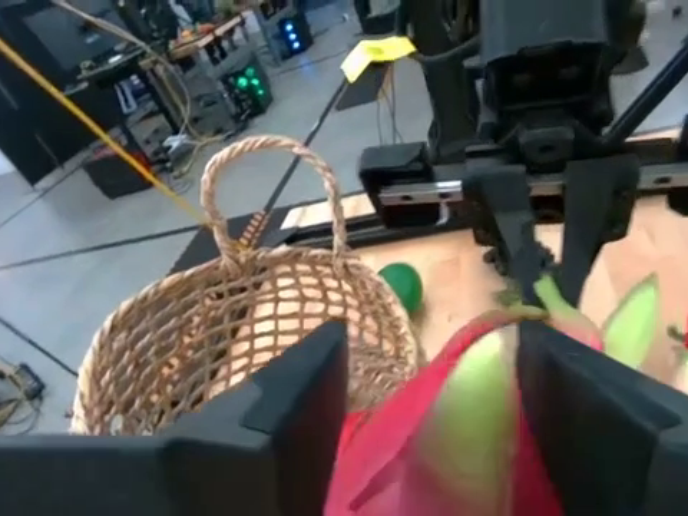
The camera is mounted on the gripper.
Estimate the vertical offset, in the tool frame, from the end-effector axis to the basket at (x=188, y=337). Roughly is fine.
It's 7in down in the gripper's frame.
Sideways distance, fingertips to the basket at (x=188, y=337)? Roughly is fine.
Should be 9in to the left.
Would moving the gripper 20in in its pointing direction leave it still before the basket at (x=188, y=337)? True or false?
False.
